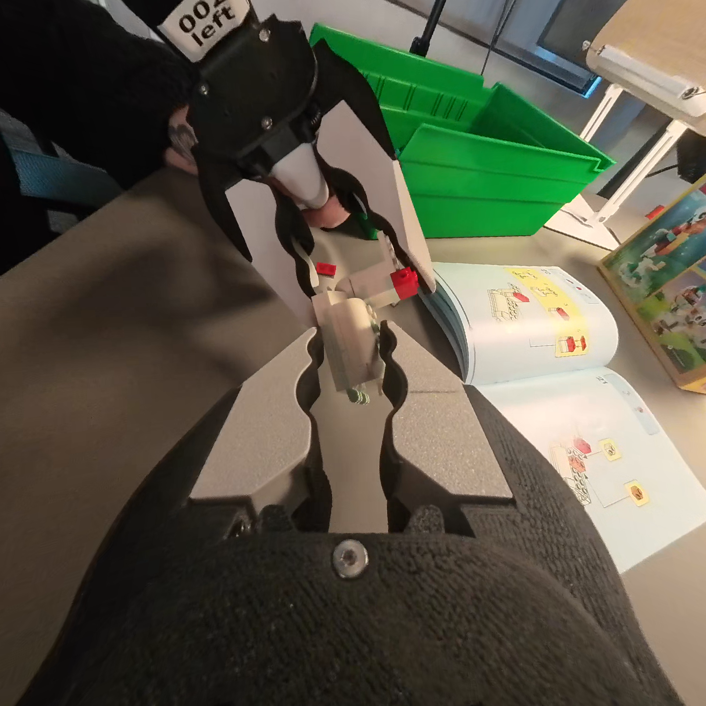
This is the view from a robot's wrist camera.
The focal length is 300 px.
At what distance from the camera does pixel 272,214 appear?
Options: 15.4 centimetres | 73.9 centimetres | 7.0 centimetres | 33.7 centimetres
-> 15.4 centimetres
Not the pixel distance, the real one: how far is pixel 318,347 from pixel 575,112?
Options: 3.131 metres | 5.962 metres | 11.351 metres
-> 3.131 metres
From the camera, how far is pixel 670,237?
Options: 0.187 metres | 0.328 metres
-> 0.328 metres
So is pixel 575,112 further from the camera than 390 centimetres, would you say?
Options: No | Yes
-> No
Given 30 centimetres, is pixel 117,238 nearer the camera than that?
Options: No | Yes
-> Yes
